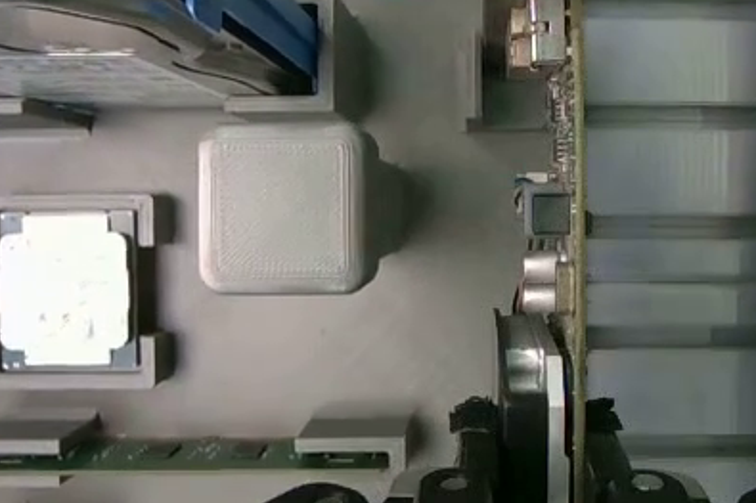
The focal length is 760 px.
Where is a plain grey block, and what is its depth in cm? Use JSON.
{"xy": [286, 207], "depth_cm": 12.4}
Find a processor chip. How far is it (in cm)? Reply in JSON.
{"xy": [66, 285], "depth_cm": 24.7}
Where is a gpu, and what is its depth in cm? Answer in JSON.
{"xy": [554, 207], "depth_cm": 14.8}
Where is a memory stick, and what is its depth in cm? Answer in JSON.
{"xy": [171, 454], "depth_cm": 24.6}
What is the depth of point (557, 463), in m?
0.131
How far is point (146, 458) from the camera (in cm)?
24.4
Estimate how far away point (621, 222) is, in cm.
27.1
